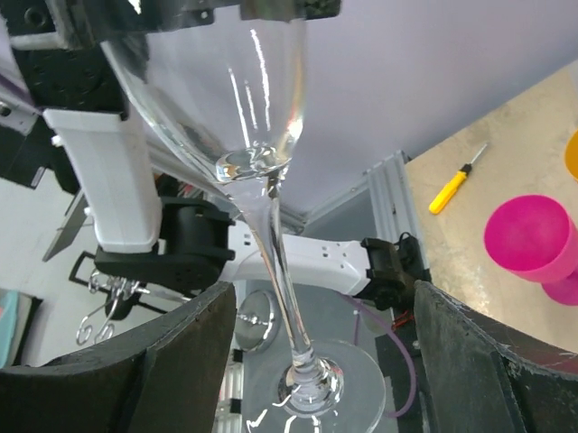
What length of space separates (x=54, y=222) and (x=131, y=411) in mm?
2877

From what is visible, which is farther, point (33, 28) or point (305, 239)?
point (305, 239)

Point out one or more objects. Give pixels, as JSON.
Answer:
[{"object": "wine glass", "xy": [245, 108]}]

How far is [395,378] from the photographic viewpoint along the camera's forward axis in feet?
1.951

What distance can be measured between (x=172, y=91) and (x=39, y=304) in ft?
9.107

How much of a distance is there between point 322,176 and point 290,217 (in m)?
0.146

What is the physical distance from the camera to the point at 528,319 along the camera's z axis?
18.84 inches

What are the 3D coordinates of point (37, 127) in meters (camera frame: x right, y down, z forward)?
(-0.632, -0.225, 1.053)

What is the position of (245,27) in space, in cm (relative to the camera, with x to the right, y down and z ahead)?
(-1.1, -4.7, 9.9)

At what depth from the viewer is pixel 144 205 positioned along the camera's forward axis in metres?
0.383

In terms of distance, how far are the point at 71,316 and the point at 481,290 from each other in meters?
2.576

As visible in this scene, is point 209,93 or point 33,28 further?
point 33,28

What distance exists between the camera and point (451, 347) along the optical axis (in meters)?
0.099

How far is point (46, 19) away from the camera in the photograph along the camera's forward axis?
0.144 metres

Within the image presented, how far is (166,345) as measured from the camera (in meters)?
0.087

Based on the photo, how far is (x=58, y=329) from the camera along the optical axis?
8.020 ft

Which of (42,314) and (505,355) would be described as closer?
(505,355)

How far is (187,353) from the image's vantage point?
0.098m
